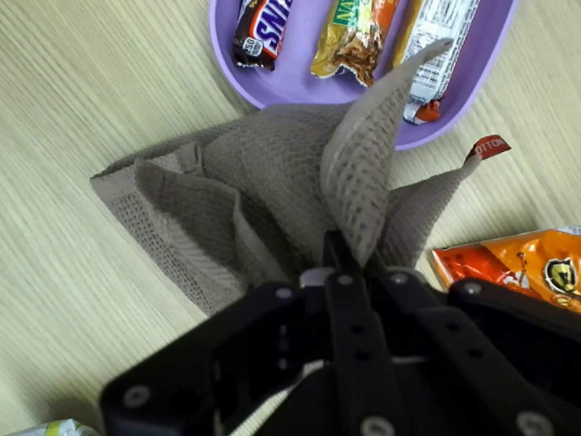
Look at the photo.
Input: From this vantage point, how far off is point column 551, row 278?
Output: 303 mm
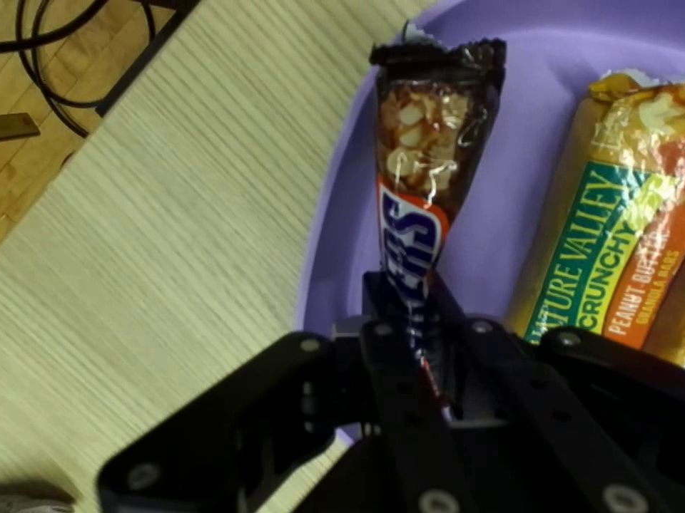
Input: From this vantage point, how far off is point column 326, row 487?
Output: 81 mm
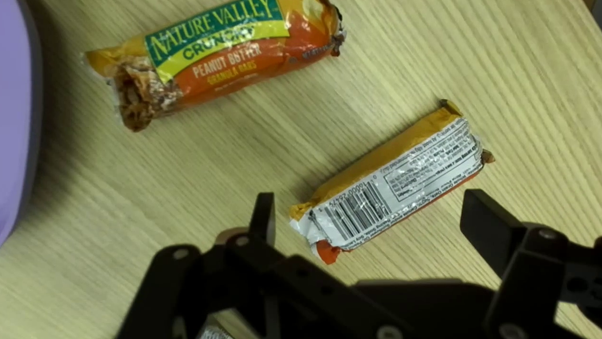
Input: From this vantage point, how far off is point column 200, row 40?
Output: 167 mm
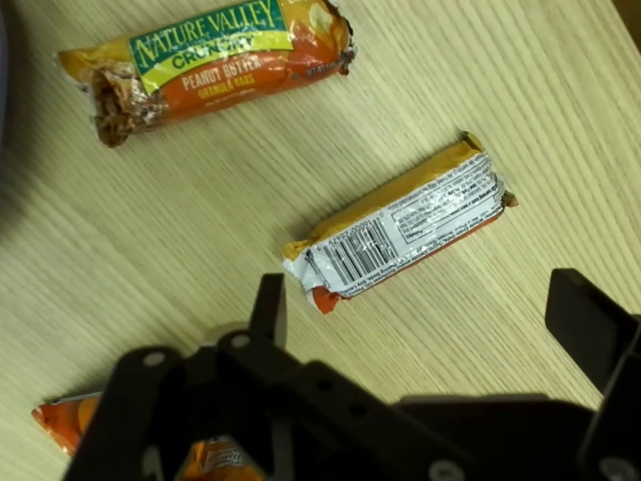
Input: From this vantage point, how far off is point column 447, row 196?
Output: 242 mm
